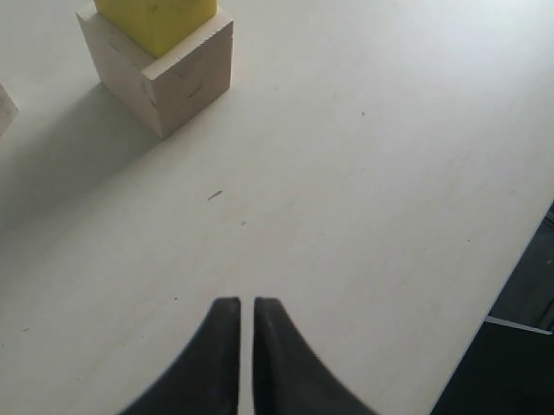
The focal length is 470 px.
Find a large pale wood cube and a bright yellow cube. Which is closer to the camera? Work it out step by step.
Large pale wood cube: at (167, 90), depth ~ 33.5 cm
Bright yellow cube: at (158, 24), depth ~ 29.5 cm
Comparison: 29.5 < 33.5
Answer: bright yellow cube
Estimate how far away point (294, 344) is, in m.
0.091
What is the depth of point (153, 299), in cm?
33.8
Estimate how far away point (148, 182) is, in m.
0.372
